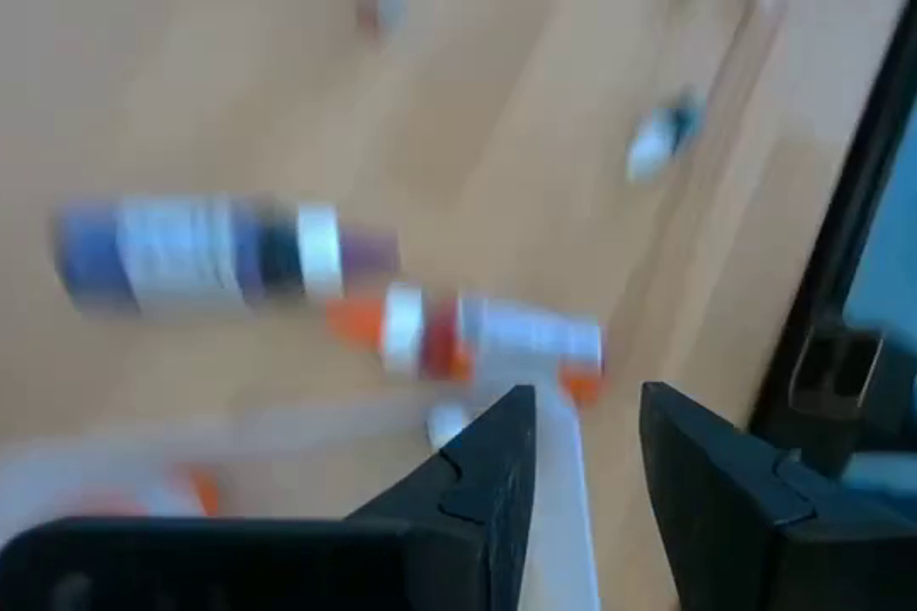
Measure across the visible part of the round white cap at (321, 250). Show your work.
Real span ~ 1.6 cm
Opposite edges: (300, 253), (341, 249)
Span in the image = sqrt((341 - 300)**2 + (253 - 249)**2) = 41 px
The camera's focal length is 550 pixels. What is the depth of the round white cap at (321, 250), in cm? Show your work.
Distance = focal length * real span / span in the image = 550 * 1.6 / 41 = 21.5 cm
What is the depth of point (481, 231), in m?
0.265
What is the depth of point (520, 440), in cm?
7.9
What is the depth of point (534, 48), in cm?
27.7
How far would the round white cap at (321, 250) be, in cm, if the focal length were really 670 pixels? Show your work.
Distance = focal length * real span / span in the image = 670 * 1.6 / 41 = 26.1 cm
